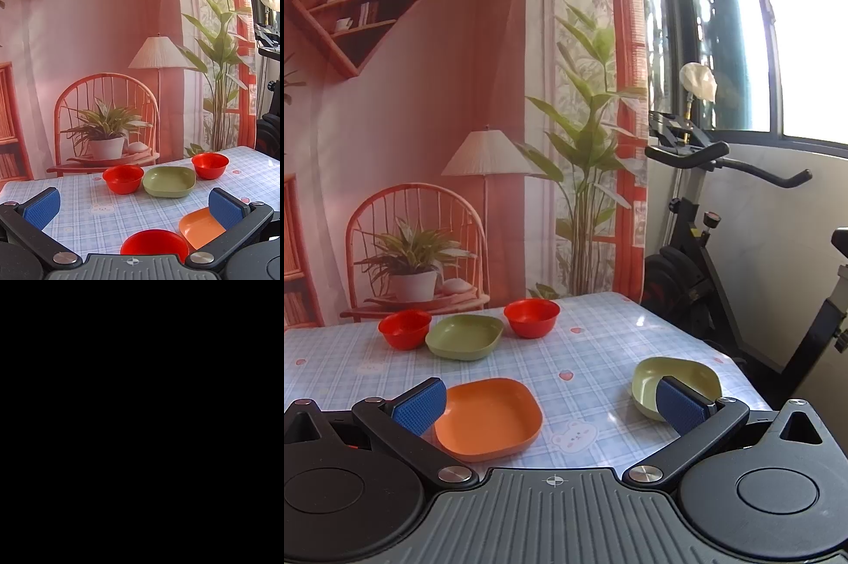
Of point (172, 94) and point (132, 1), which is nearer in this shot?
point (132, 1)

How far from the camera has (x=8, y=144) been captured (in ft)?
2.46

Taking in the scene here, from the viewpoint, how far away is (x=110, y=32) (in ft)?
2.36

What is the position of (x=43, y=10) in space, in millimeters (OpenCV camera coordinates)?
(-313, -425, 633)

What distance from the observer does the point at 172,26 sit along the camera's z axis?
2.513 ft

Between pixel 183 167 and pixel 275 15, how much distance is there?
1.27 metres

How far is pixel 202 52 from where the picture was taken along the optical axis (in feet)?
2.72

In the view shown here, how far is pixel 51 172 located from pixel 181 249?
62.8cm

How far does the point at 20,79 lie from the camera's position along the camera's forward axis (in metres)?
0.69

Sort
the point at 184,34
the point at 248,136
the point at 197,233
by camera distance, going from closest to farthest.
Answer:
the point at 197,233 → the point at 184,34 → the point at 248,136

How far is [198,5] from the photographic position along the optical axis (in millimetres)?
761

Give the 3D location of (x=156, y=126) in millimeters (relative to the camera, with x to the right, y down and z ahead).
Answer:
(62, -51, 887)

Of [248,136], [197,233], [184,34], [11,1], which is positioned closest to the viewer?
[197,233]

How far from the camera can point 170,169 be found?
26.37 inches

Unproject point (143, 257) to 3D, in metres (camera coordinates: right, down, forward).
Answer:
(0.001, 0.034, 0.062)

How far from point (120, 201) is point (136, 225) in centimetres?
10.5

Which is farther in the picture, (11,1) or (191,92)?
(191,92)

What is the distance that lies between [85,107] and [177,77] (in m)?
0.35

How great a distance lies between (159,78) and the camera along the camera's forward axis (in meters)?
0.82

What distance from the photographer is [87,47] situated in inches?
28.23

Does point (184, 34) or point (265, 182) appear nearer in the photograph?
point (265, 182)

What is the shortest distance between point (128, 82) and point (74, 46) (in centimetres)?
22.4

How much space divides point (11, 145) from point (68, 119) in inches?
9.26
